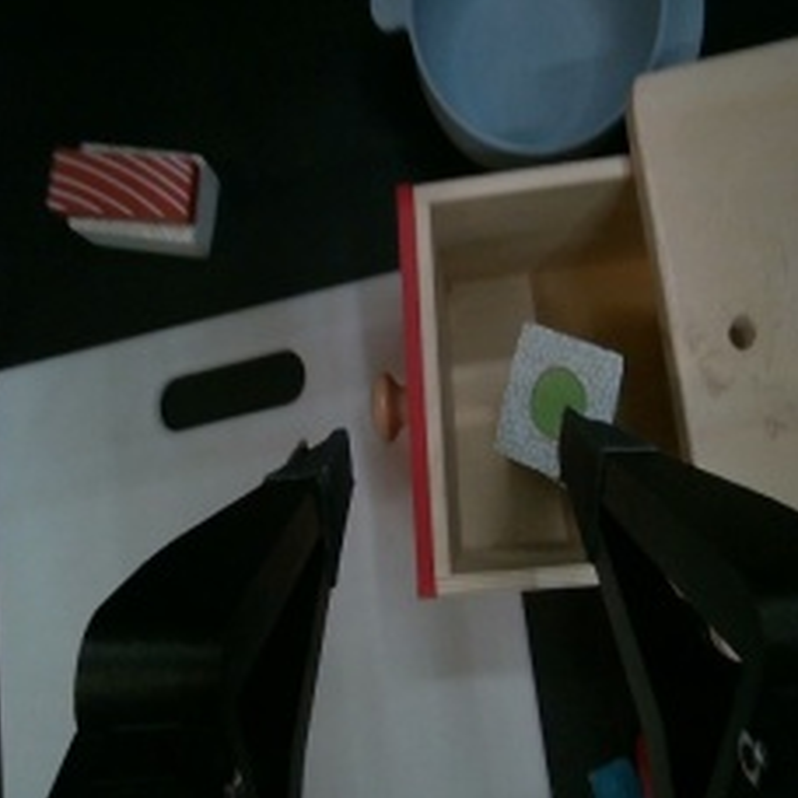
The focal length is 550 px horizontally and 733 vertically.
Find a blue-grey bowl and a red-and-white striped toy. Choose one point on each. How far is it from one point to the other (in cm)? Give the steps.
Blue-grey bowl: pixel (540, 26), depth ~ 32.9 cm
Red-and-white striped toy: pixel (134, 190), depth ~ 30.8 cm
Gap in the image plane ~ 24.8 cm
Depth gap = 32.9 - 30.8 = 2.1 cm
Straight-line distance = sqrt(gap in the image plane**2 + depth gap**2) = sqrt(24.8**2 + 2.1**2) = 24.9 cm
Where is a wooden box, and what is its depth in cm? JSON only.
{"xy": [768, 218], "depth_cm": 19.1}
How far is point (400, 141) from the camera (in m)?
0.33
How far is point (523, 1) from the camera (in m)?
0.33
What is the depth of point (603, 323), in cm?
30.2
